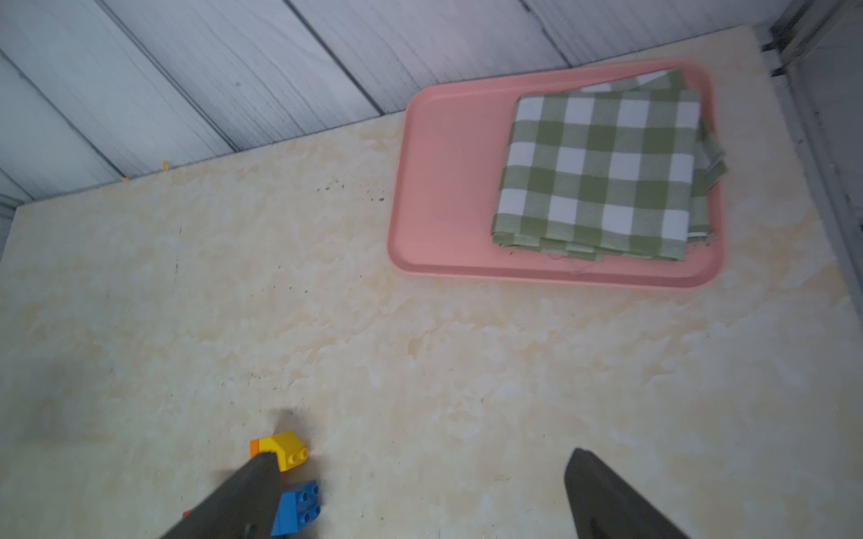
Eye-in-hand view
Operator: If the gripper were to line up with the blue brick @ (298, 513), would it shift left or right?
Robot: left
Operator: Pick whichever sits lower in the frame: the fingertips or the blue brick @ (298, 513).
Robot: the blue brick @ (298, 513)
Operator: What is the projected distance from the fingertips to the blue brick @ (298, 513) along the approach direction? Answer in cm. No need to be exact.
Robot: 10
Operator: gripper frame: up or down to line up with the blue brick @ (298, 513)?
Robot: down
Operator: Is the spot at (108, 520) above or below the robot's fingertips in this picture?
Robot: below
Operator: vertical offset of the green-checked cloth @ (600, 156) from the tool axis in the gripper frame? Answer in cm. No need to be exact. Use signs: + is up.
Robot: 6
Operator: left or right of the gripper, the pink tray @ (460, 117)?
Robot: right
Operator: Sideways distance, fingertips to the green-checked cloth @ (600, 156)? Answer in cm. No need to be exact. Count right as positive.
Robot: 16
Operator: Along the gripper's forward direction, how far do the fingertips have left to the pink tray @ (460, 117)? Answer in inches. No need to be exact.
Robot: 13
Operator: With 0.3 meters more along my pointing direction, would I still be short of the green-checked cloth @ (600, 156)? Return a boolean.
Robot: false
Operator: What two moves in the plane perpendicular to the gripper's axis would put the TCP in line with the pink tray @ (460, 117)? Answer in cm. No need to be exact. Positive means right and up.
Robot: [4, 9]
